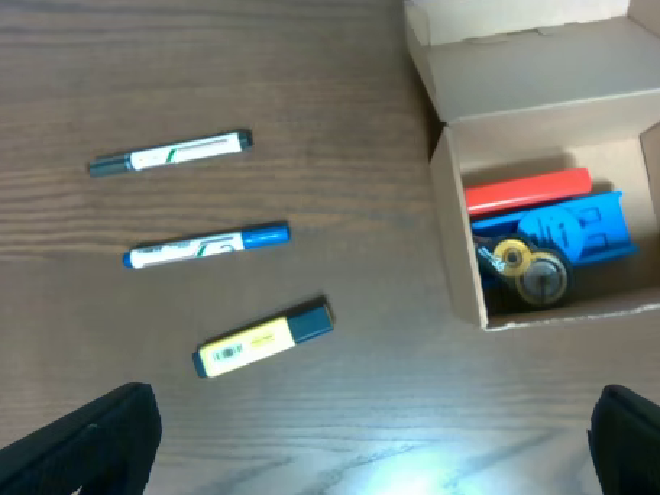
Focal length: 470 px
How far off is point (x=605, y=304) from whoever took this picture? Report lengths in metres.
0.313 m
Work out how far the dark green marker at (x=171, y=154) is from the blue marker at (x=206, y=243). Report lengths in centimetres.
8.3 cm
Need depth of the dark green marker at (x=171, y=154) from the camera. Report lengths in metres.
0.409 m
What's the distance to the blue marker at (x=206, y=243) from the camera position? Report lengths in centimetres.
39.7 cm
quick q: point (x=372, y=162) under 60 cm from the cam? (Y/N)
Y
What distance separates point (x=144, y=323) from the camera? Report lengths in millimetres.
409 mm
